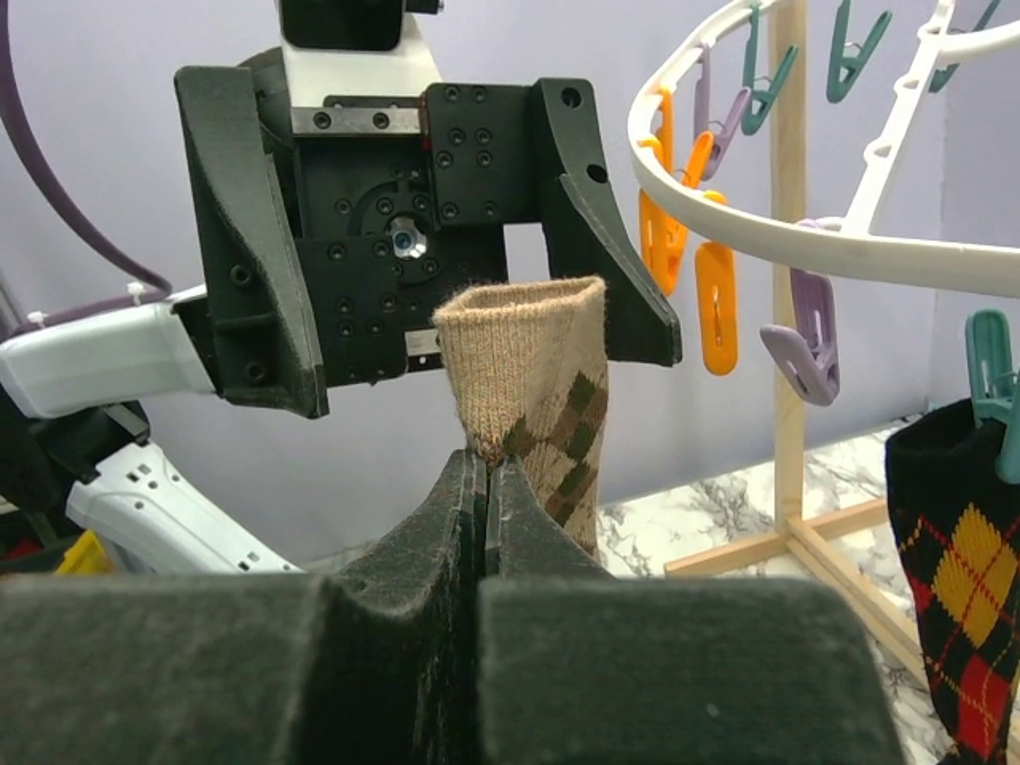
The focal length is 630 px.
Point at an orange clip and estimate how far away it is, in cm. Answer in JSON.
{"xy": [713, 258], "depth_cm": 25.8}
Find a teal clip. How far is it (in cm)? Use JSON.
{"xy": [848, 64], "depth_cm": 43.1}
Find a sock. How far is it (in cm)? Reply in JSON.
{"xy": [521, 346], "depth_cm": 13.3}
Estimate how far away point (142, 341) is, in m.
0.35
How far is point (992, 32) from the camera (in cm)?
28.2
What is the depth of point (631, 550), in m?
0.70
